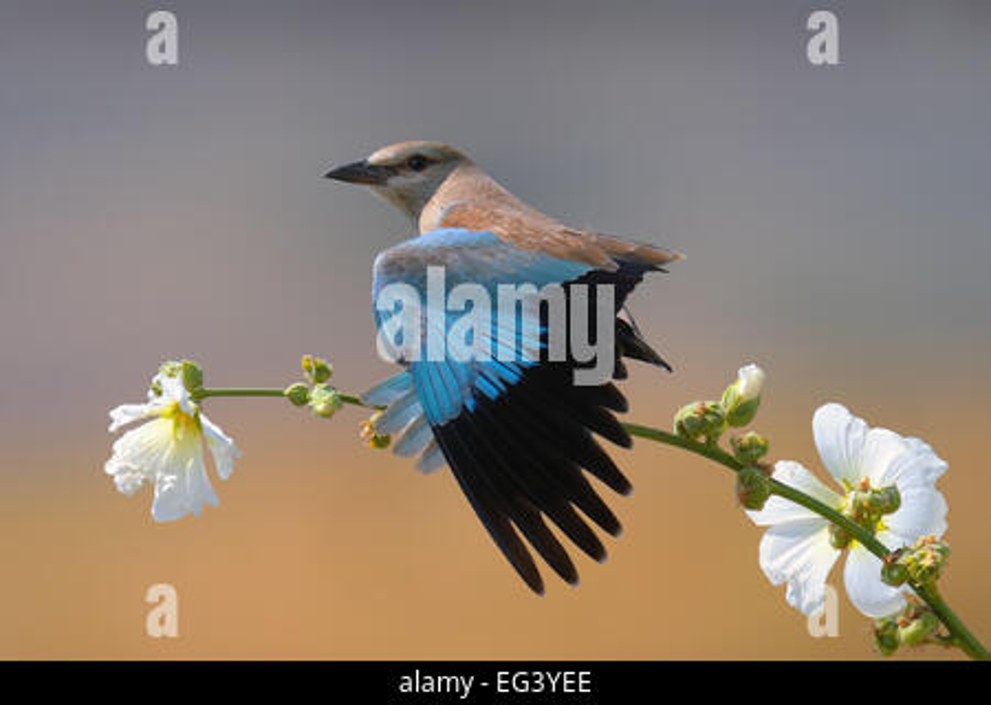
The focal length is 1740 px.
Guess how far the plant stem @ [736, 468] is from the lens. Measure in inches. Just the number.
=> 31.9
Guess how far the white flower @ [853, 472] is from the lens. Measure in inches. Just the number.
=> 33.7
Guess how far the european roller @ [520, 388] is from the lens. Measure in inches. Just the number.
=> 38.7
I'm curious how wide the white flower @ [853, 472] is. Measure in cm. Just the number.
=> 9.7
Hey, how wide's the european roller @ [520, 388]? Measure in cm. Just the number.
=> 25.5
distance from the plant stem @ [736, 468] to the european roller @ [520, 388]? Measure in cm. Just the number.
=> 20.1
